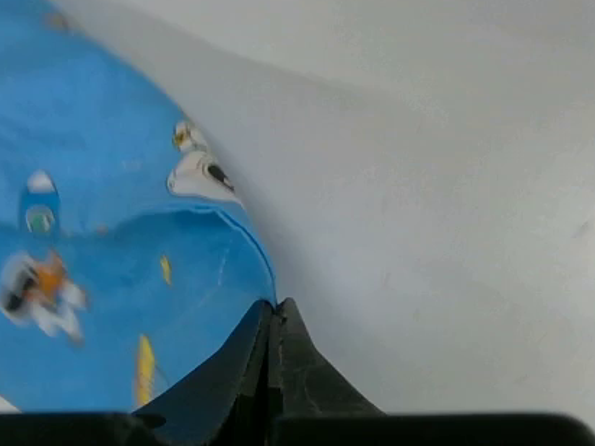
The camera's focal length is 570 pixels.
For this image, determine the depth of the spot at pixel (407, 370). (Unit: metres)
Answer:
0.224 metres
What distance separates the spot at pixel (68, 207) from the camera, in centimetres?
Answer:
26.7 centimetres
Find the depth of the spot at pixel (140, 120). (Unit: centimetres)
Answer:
25.8 centimetres
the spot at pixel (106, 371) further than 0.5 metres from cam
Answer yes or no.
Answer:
No
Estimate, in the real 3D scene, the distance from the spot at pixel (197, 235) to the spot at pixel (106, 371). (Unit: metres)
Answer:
0.080 metres
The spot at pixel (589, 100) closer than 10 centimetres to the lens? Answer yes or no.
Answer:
No
